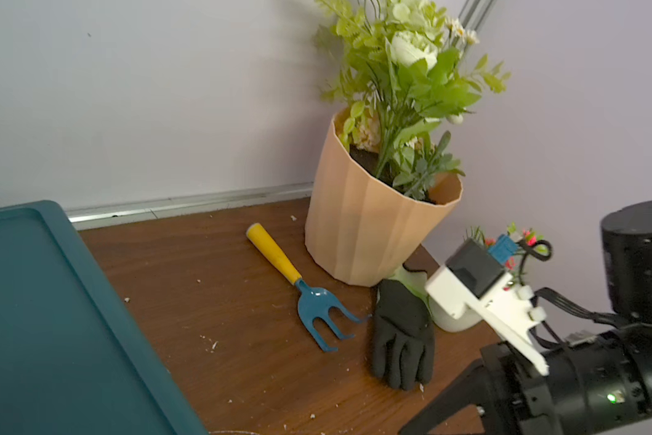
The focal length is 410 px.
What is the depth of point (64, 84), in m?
0.393
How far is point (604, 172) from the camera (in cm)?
58.3
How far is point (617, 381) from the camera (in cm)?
25.6
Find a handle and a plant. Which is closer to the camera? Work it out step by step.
Handle: pixel (254, 233), depth ~ 56.9 cm
Plant: pixel (402, 84), depth ~ 44.3 cm
Compare the depths: 44.3 < 56.9
Closer to the camera: plant
